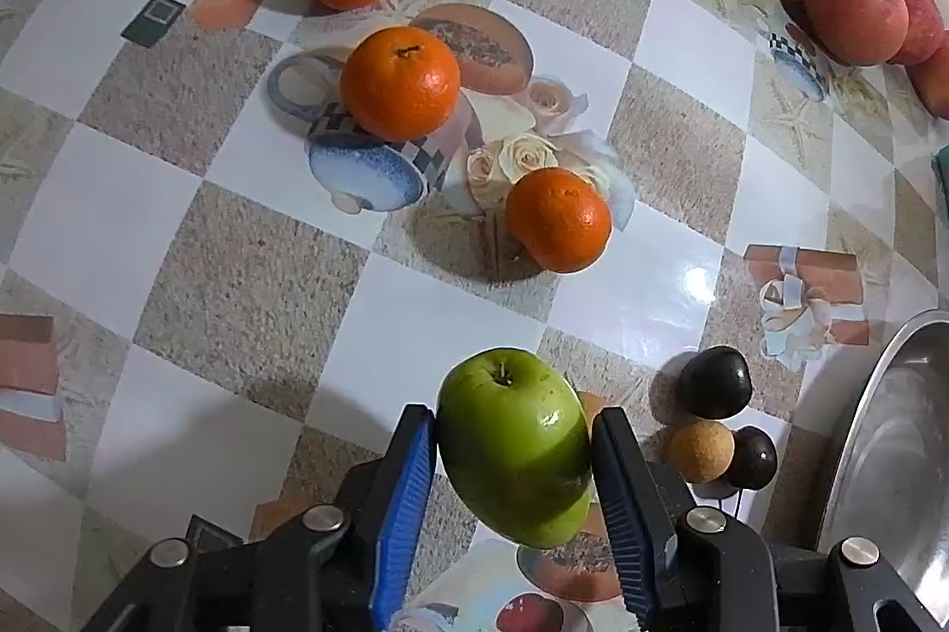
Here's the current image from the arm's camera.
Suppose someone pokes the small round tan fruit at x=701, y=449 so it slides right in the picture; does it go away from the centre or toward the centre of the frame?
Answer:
Away from the centre.
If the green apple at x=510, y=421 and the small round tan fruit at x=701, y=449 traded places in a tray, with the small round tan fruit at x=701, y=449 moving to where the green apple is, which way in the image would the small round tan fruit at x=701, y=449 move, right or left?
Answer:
Left.
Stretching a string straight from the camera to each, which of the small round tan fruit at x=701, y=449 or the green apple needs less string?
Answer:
The green apple.
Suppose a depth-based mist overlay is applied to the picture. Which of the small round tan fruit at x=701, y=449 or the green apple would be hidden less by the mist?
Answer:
The green apple.
